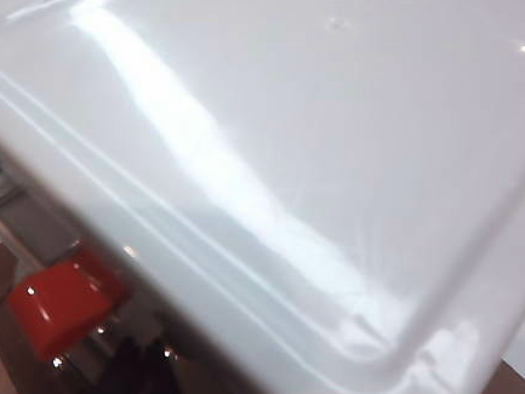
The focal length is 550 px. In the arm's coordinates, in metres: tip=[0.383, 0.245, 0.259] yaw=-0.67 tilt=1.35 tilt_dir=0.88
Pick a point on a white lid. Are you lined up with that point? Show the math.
White lid: at (301, 93)
Going straight down, the gripper lands at: (144, 362)
Offset right in the picture ~ 0.030 m
Offset up in the picture ~ 0.053 m
Picture right, in the arm's axes = (cos(yaw), sin(yaw)) = (cos(-0.67), sin(-0.67)) = (0.784, -0.621)
Picture up, in the arm's axes = (-sin(yaw), cos(yaw)) = (0.621, 0.784)
Move = offset right * picture right + offset up * picture up = 0.030 * (0.784, -0.621) + 0.053 * (0.621, 0.784) = (0.056, 0.023) m
Goal = tip + move = (0.383, 0.245) + (0.056, 0.023) = (0.439, 0.268) m
Distance to move = sqrt(0.056**2 + 0.023**2) = 0.061 m
Lined up (within 0.02 m)? 0.061 >= 0.02, so no
